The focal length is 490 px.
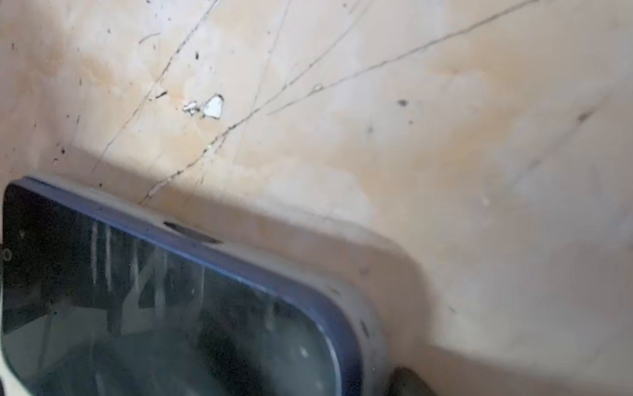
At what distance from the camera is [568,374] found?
0.309ft

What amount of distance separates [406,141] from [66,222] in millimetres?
101

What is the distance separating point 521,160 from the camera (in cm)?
9.4

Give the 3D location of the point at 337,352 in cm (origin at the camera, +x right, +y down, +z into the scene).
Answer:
(0.2, 2.5, 9.5)

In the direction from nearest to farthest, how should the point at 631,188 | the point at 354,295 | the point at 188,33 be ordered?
1. the point at 631,188
2. the point at 354,295
3. the point at 188,33

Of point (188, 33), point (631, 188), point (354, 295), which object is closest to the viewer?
point (631, 188)

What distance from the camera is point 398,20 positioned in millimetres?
101

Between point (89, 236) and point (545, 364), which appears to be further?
point (89, 236)

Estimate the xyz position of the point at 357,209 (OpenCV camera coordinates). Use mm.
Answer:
(7, 2, 110)

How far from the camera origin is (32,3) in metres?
0.177

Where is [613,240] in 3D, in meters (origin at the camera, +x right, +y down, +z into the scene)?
(0.042, 0.005, 0.089)

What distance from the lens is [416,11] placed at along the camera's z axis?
0.325 feet

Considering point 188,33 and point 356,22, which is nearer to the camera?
point 356,22

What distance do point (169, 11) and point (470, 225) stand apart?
95mm

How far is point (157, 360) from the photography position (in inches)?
4.78

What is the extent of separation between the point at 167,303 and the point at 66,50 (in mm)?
106

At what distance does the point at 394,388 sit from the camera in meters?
0.106

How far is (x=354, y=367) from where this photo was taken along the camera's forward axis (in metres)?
0.097

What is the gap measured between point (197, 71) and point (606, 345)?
9.9cm

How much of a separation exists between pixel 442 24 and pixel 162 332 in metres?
0.089

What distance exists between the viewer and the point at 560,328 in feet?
0.308

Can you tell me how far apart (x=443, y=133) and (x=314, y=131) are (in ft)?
0.090
